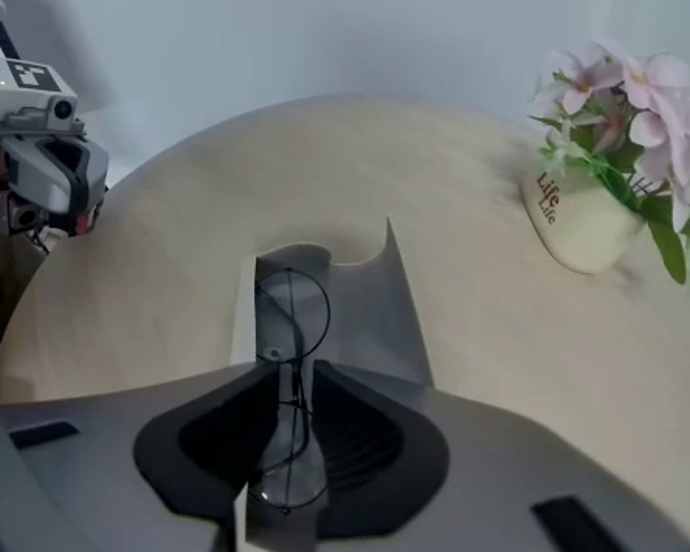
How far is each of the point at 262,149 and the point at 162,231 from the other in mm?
136

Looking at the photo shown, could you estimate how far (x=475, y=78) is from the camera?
45.8 cm

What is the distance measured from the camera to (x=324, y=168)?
207 mm

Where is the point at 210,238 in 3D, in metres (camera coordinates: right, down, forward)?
(-0.103, -0.028, 0.158)

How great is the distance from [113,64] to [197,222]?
0.68 meters

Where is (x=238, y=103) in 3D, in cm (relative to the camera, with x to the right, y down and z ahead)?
(-24.9, -42.0, 43.6)

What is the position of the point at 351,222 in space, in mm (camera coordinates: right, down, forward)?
(5, -40, 175)

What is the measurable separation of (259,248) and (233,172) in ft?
0.33

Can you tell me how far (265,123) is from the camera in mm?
249

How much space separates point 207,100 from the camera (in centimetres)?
41.1

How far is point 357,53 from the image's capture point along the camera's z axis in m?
0.40

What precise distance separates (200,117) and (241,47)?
206 millimetres

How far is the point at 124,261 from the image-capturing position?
0.14 metres

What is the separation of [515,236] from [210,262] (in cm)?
25.1

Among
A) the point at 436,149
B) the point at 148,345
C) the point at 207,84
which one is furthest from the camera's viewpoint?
the point at 207,84

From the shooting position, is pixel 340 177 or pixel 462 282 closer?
pixel 462 282

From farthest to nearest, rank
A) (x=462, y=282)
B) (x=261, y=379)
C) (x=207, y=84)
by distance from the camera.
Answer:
(x=207, y=84)
(x=462, y=282)
(x=261, y=379)

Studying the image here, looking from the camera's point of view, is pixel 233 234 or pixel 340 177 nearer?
pixel 233 234

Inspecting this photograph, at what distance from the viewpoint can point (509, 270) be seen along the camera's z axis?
0.17 meters

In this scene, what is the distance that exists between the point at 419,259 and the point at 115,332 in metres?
0.22

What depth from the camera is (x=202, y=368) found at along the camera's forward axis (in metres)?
0.12

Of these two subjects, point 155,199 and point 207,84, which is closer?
point 155,199

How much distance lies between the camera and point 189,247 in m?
0.15
